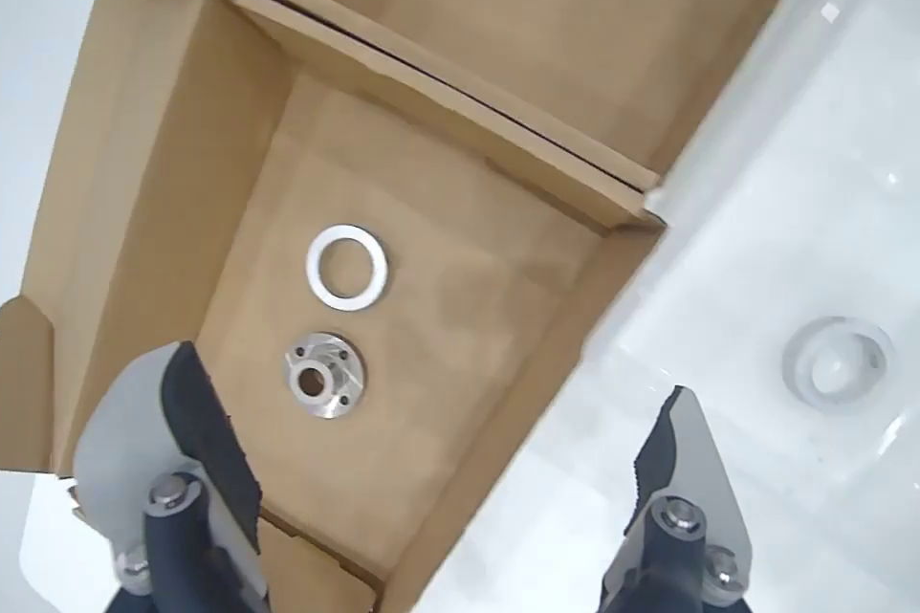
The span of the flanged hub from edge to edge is 1.9 in.
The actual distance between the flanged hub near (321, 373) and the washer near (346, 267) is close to 2.6 in.
